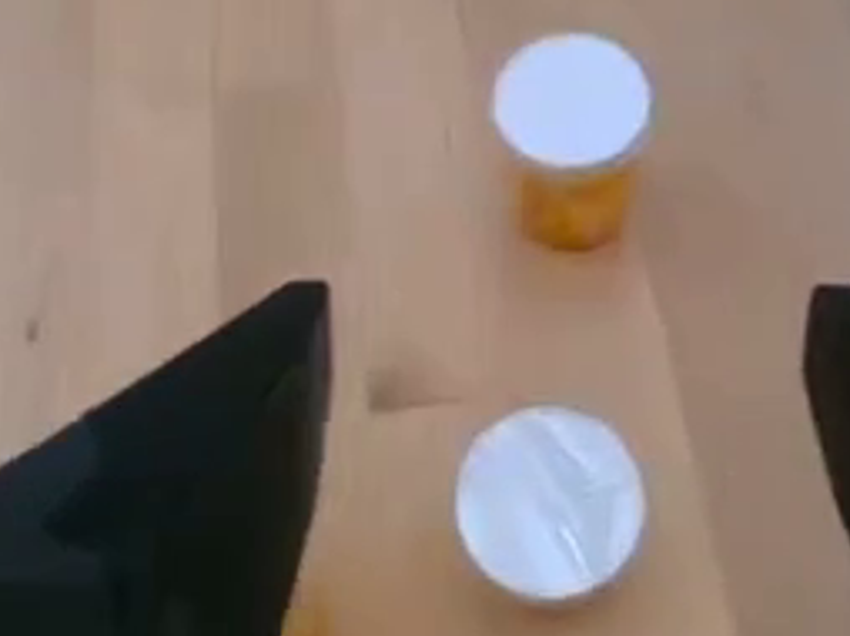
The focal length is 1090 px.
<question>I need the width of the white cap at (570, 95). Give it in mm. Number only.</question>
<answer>45</answer>
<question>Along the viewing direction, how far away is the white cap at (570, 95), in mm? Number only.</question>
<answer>314</answer>
